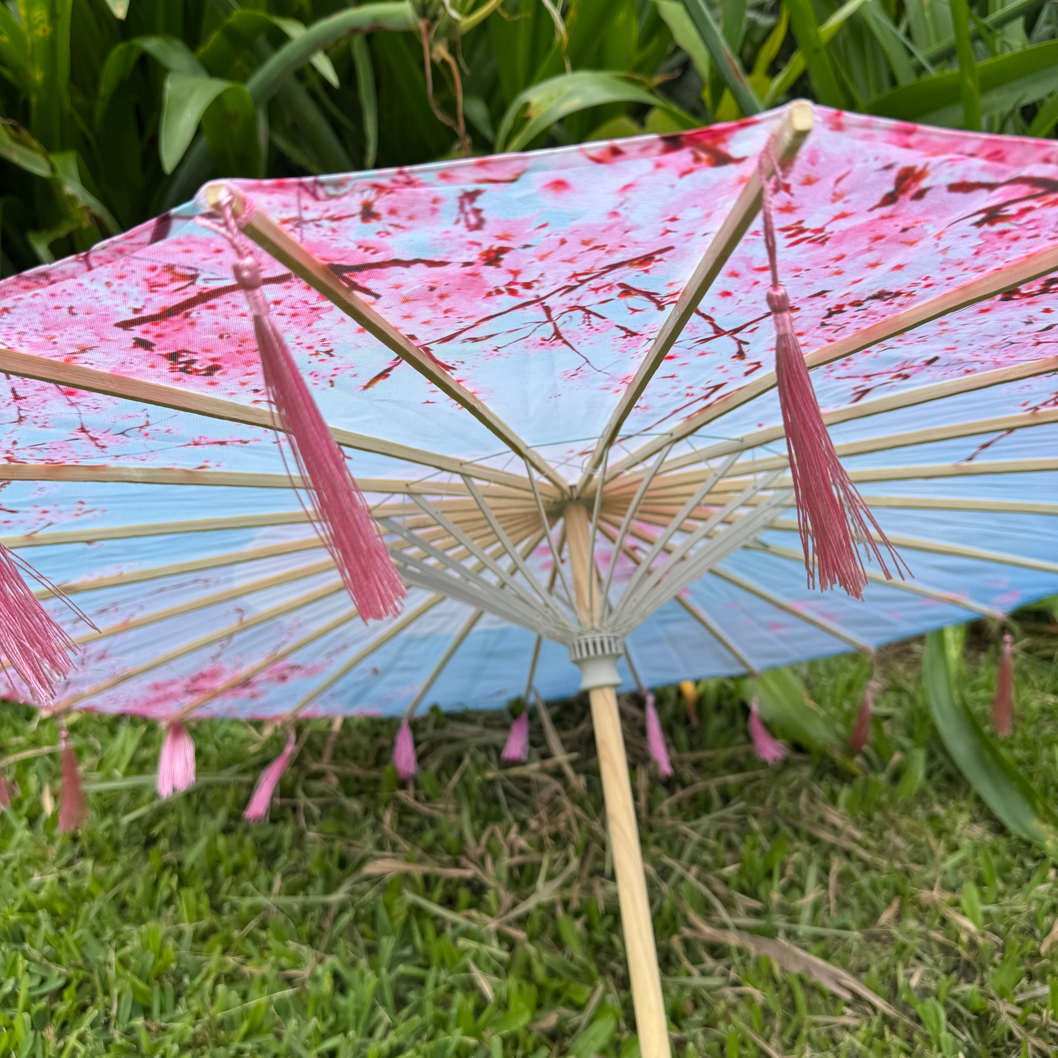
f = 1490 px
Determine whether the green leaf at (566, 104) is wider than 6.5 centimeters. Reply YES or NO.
NO
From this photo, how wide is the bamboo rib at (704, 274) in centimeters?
0.8 centimeters
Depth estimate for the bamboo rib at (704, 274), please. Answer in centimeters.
56.2 centimeters
